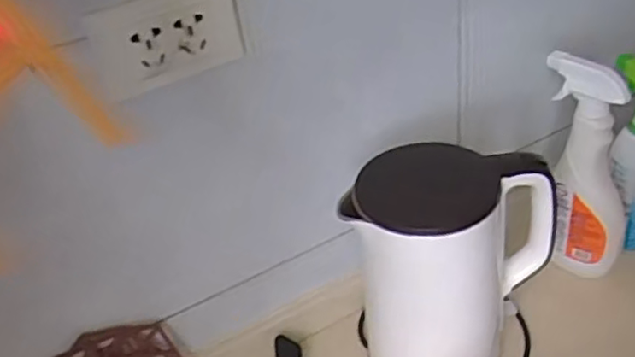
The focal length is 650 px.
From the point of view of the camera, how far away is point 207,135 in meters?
0.57

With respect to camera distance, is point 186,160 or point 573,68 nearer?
point 186,160

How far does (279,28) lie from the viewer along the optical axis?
0.56 m

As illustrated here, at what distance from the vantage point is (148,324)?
64.3 cm

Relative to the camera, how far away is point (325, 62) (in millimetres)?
610

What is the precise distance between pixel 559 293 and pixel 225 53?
1.591 ft

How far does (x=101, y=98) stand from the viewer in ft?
1.69

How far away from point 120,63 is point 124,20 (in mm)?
33

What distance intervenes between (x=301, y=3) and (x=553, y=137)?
16.84 inches

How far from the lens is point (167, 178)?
585 mm

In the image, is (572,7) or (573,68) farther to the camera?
(572,7)

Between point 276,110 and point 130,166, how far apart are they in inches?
5.46

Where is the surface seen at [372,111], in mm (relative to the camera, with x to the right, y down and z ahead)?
(55, -67, 658)

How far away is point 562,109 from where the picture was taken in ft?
2.66

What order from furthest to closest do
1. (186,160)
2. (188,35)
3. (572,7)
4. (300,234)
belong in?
(572,7) → (300,234) → (186,160) → (188,35)

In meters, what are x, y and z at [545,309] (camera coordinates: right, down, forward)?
(0.263, 0.151, 0.749)

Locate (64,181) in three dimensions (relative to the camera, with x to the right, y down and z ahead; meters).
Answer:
(-0.213, 0.003, 0.553)

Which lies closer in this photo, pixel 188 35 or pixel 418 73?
pixel 188 35

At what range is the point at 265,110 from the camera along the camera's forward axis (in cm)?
59.2

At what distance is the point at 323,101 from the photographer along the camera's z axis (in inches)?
24.68

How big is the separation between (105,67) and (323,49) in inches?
7.78

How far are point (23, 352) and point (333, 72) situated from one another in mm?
384

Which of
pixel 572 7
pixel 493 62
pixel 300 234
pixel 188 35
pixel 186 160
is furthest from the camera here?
pixel 572 7
